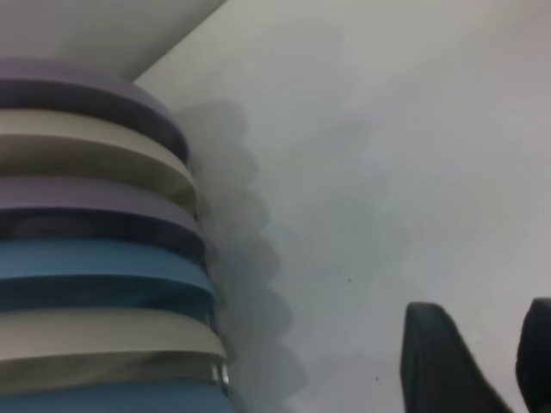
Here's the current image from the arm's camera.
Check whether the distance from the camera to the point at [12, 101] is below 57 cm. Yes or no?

yes

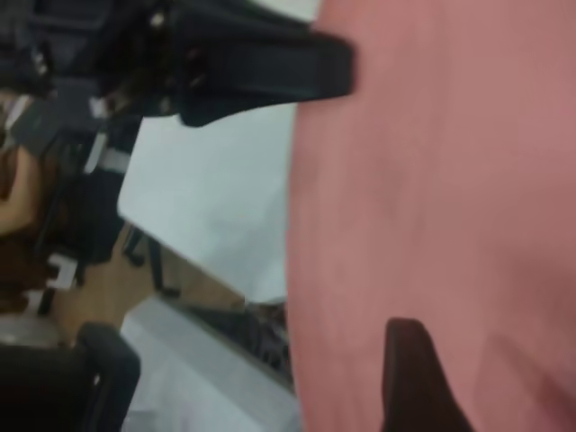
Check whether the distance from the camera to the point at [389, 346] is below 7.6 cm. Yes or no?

no

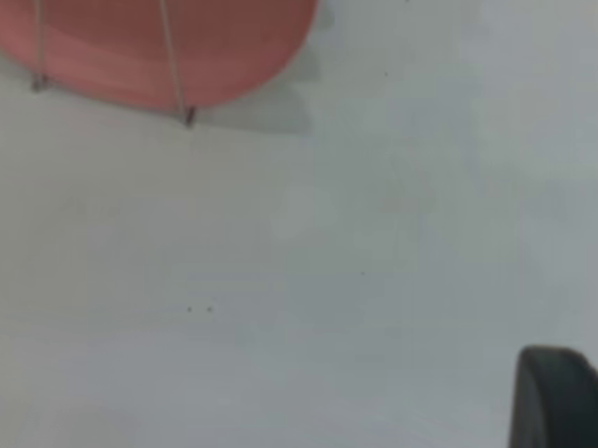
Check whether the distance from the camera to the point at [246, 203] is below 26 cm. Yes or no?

no

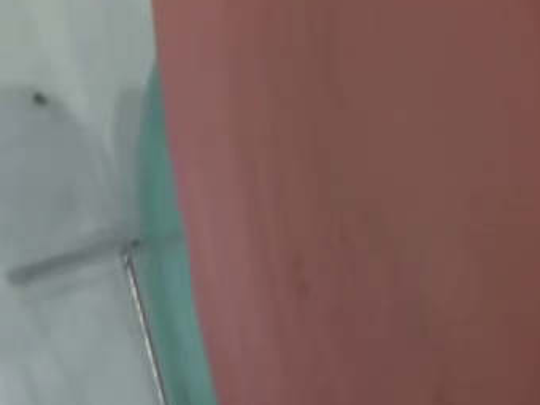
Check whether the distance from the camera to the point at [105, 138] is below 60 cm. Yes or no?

yes

